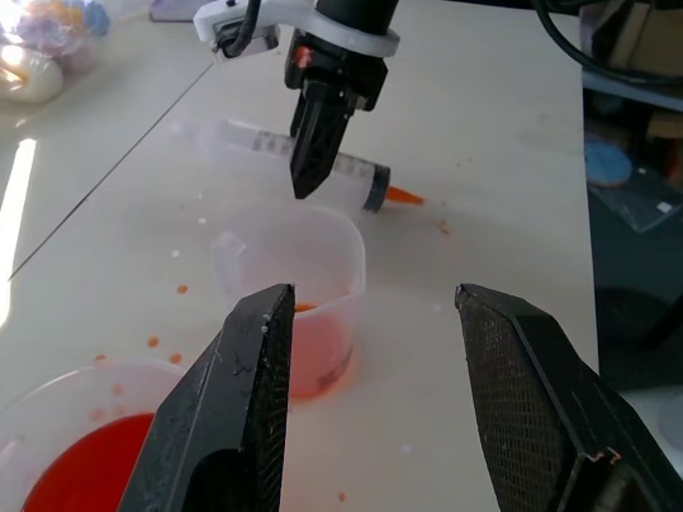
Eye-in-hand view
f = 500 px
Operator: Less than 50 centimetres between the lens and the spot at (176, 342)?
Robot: yes
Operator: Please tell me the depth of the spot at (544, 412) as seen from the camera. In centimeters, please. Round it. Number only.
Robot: 7
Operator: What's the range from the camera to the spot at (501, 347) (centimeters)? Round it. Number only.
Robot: 8
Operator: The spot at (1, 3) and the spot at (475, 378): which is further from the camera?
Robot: spot at (1, 3)
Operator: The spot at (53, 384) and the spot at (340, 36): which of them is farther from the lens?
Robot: spot at (340, 36)
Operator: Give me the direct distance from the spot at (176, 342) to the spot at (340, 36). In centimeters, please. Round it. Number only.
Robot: 20
